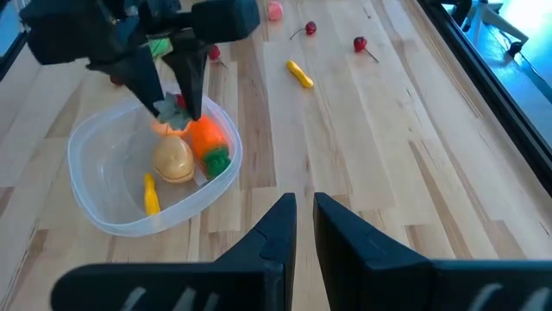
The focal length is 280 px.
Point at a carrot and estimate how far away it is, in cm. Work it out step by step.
Pixel: (210, 145)
Opposite edges: (193, 151), (226, 140)
Apparent size = √((226 - 193)² + (151 - 140)²) = 35 px
True size ≈ 4.0 cm
Distance from the camera = focal length · true size / apparent size = 280 · 4.0 / 35 = 32.0 cm
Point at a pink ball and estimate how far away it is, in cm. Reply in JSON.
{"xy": [272, 17], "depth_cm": 51.1}
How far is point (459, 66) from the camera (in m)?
0.452
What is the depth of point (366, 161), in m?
0.354
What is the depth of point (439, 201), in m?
0.325
